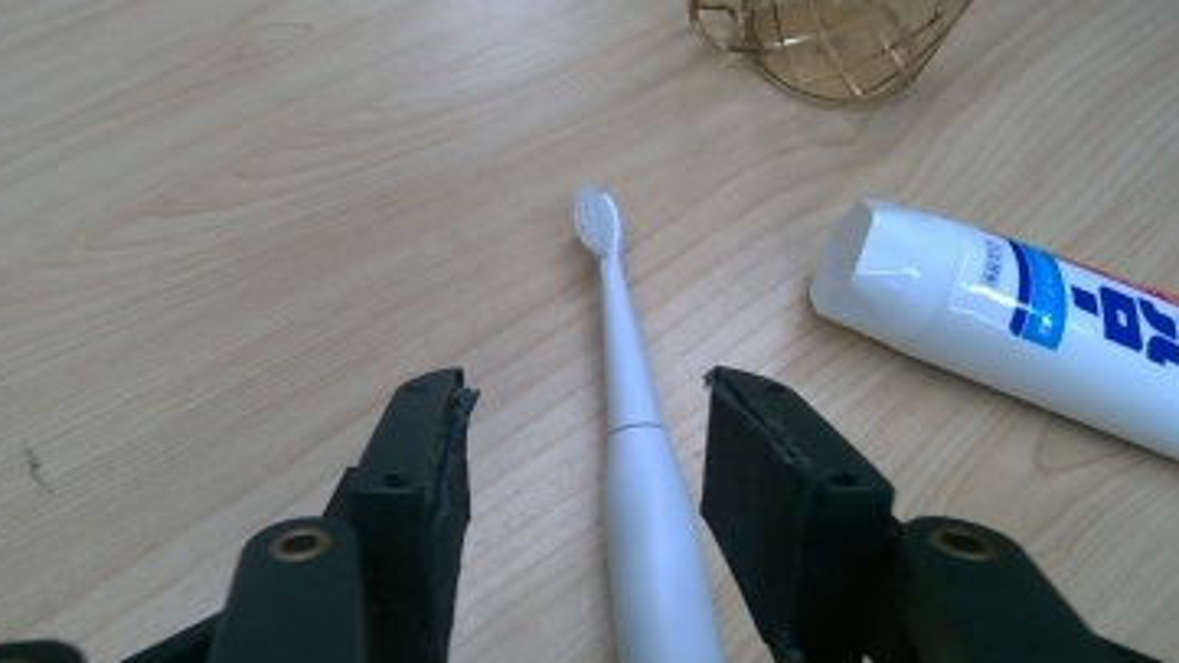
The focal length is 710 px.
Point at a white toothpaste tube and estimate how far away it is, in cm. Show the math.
Pixel: (1076, 341)
Edge pixels: (1003, 391), (1054, 260)
Span in the image = sqrt((1054 - 1003)^2 + (391 - 260)^2) = 141 px
Physical span ≈ 3.8 cm
Depth = focal length * physical span / span in the image = 710 * 3.8 / 141 = 19.1 cm
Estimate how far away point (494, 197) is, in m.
0.24
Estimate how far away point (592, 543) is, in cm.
19.6
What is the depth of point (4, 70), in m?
0.26
